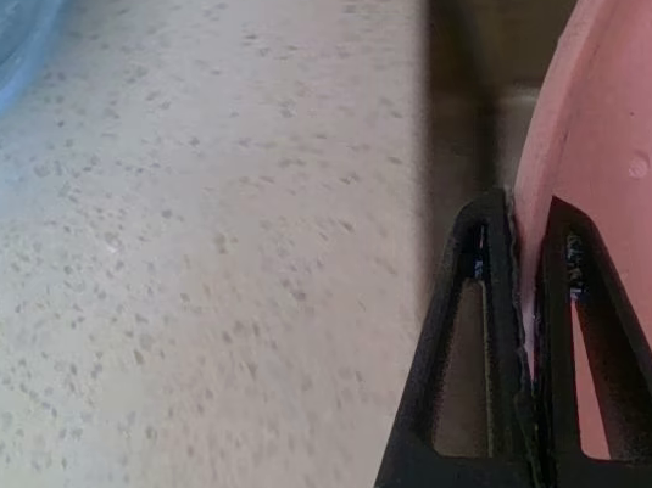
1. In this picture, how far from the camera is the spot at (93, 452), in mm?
279 mm
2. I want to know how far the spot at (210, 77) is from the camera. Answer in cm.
28.9 cm
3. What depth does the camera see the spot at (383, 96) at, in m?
0.275 m
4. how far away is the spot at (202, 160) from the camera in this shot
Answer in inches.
11.2 in
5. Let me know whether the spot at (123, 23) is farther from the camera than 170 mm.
yes
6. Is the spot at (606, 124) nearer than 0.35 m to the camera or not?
yes
